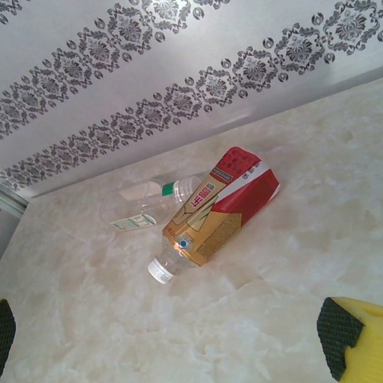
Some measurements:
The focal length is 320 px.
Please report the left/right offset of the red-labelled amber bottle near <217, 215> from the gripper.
5.7 centimetres to the right

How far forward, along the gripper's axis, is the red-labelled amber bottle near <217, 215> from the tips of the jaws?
23.1 centimetres

